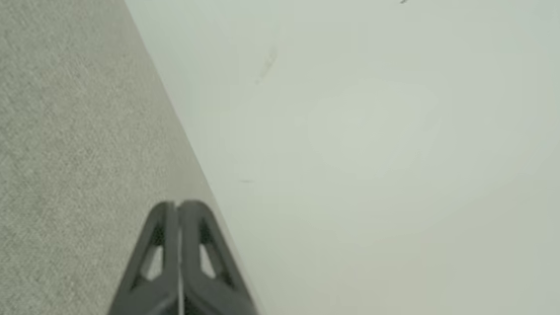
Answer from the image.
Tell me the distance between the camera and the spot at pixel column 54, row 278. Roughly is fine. 184 mm
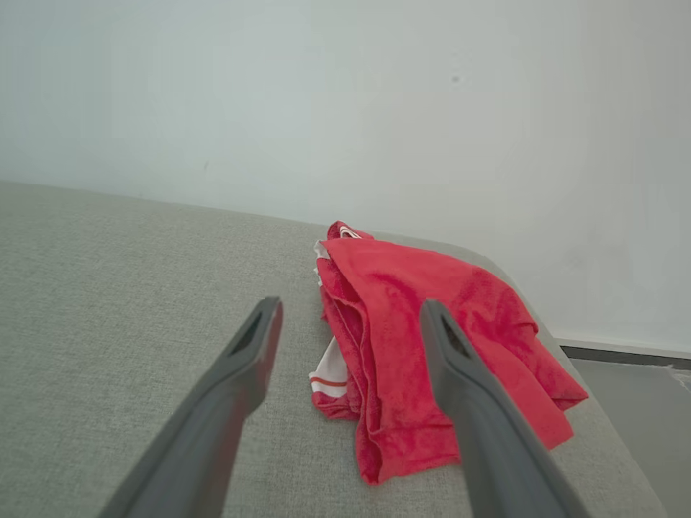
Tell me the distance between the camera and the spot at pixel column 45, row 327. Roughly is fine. 242 mm
